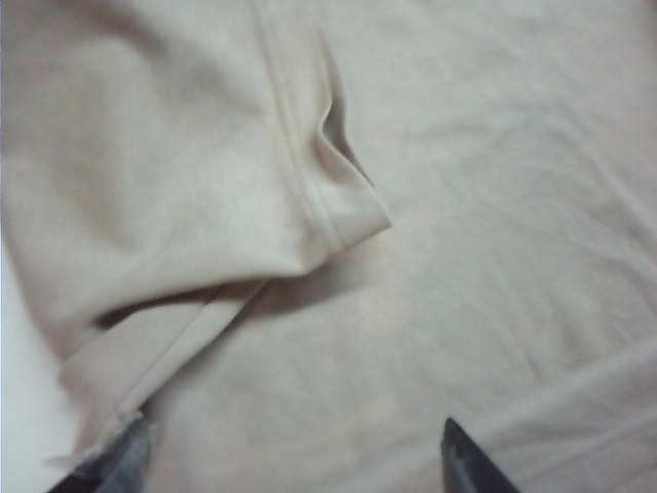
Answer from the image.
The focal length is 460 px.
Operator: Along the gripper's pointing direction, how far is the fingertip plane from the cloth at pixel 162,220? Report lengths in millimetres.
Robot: 98 mm forward.
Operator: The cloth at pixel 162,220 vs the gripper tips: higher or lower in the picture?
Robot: The cloth at pixel 162,220 is higher in the picture.
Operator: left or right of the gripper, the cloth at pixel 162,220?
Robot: Hmm, left.
